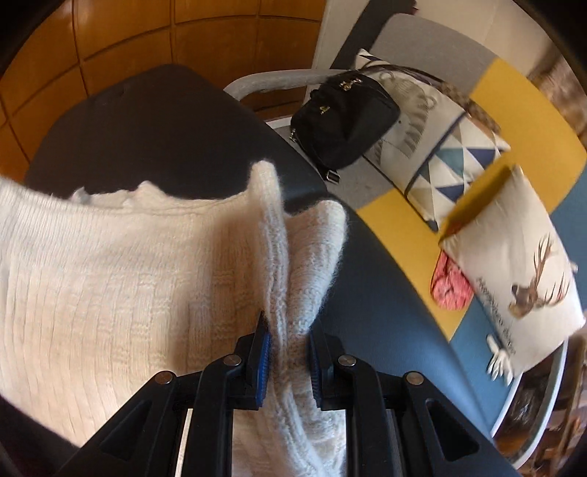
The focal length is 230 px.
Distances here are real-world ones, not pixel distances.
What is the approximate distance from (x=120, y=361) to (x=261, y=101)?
1302mm

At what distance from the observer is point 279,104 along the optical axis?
1111 millimetres

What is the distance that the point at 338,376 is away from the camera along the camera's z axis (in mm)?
72

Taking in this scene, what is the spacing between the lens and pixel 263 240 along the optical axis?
127 mm

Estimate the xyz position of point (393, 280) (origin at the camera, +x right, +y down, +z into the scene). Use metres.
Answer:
(0.109, 0.025, 0.215)

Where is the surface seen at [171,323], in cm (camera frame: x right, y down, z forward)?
(-8.2, 4.7, 13.9)

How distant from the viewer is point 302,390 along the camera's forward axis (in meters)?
0.090

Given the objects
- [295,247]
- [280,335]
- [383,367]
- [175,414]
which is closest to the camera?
[175,414]

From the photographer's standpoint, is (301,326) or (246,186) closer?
(301,326)

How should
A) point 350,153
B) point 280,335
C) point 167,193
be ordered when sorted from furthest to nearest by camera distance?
point 350,153
point 167,193
point 280,335

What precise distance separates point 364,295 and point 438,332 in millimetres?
102

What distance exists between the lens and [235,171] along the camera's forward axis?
25.5cm

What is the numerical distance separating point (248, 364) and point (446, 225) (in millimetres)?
639

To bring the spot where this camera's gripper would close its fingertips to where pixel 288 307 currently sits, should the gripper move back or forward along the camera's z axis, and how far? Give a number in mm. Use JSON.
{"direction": "back", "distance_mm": 23}

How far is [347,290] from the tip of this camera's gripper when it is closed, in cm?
9.2

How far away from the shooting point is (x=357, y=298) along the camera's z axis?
0.661ft

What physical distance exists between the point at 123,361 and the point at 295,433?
0.126 m

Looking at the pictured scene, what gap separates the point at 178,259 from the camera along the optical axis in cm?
16.6

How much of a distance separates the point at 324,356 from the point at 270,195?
0.342 ft

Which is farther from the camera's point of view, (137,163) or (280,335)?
(137,163)

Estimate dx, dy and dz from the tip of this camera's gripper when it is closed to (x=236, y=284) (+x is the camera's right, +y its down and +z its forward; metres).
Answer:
(-0.038, -0.017, 0.026)

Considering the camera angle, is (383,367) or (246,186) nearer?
(383,367)

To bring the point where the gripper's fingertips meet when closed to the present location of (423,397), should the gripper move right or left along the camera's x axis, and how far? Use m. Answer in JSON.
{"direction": "right", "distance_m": 0.041}

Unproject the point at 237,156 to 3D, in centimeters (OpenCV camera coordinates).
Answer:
(-6.6, -13.0, 26.8)

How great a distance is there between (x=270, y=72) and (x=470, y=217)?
678 millimetres

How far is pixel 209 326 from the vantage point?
0.467 ft

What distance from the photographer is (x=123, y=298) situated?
13.8 cm
